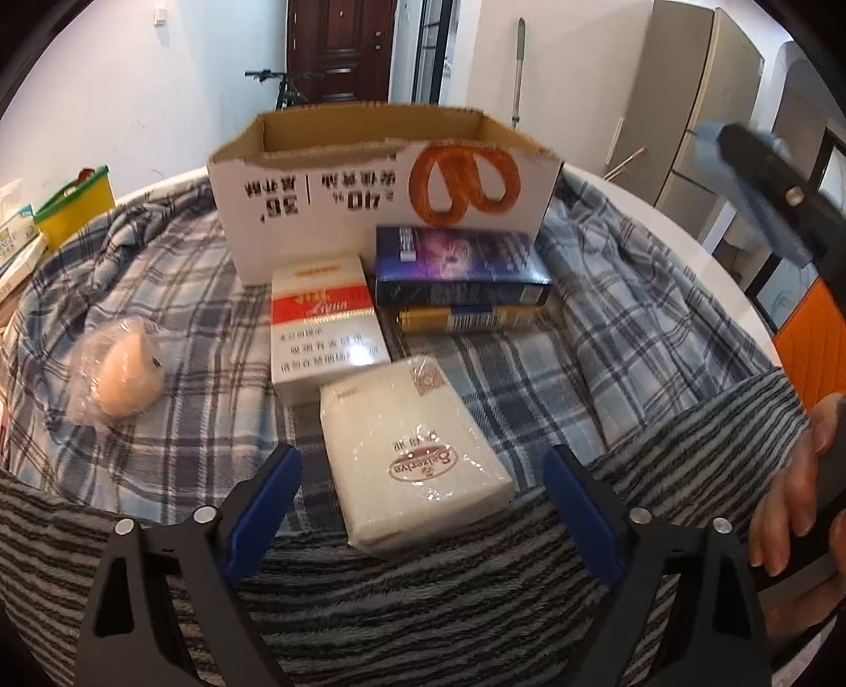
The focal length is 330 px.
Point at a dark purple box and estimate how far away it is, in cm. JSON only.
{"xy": [460, 270], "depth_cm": 16.3}
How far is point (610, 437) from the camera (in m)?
0.14
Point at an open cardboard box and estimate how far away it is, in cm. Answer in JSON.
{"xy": [381, 196], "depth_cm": 16.7}
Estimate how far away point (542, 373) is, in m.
0.18
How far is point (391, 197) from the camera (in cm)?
16.9
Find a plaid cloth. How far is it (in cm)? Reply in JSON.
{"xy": [159, 296], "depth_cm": 18.7}
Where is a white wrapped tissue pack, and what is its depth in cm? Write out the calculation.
Position in the image: (418, 455)
Endpoints: (332, 474), (480, 431)
Span in the image = sqrt((480 - 332)^2 + (474 - 431)^2) = 154 px
Actual span: about 5.5 cm
Depth = focal length * actual span / span in the image = 330 * 5.5 / 154 = 11.8 cm
